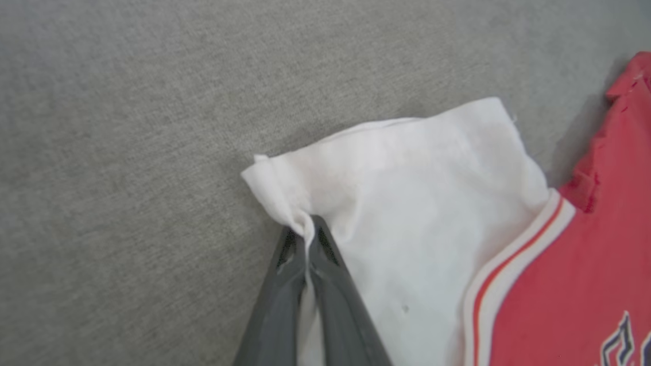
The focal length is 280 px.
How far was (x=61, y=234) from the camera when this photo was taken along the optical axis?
3.87 inches

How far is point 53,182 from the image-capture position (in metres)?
0.101

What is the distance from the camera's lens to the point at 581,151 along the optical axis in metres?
0.216

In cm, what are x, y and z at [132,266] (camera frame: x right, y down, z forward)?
(-7.4, 3.2, 10.3)

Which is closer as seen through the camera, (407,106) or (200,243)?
(200,243)

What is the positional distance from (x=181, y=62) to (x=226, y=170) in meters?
0.055

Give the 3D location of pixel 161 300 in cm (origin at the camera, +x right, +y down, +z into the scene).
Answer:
(-6.2, 4.5, 10.3)

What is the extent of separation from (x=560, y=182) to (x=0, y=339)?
0.303 m

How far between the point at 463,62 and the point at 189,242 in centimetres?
19.3

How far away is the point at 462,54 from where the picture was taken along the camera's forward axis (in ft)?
0.613

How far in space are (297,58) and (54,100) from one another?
0.358ft

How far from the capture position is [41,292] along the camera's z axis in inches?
3.60

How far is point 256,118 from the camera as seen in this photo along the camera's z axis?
5.31 inches

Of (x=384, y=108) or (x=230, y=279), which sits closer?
(x=230, y=279)

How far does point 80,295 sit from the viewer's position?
9.5 cm

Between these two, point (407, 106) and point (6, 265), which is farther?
point (407, 106)

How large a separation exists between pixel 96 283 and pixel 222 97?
0.092 meters

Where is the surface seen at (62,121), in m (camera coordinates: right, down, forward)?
(-0.107, -0.025, 0.106)

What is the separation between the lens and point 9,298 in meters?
0.088

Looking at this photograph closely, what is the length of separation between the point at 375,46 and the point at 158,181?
0.446 ft

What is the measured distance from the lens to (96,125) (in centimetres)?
11.1
